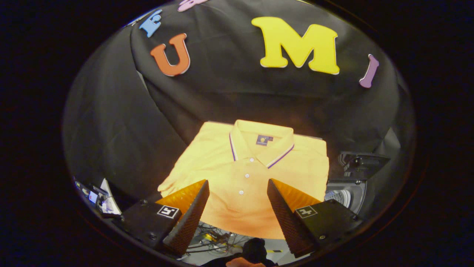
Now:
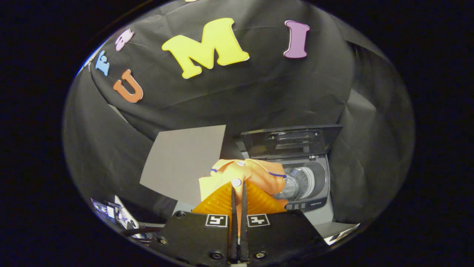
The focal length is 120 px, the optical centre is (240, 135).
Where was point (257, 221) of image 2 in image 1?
on the gripper
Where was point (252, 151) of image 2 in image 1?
hidden
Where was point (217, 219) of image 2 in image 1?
on the gripper
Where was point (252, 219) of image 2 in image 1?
on the gripper
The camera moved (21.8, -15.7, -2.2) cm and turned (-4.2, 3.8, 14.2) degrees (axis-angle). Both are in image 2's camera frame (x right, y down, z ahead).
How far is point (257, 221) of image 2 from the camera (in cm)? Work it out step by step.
Same point in image 1: it moves with the camera, so can't triangulate
Depth ≈ 5.8 cm
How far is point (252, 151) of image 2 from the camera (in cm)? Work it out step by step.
Same point in image 1: hidden, so can't triangulate
Depth ≈ 49.1 cm
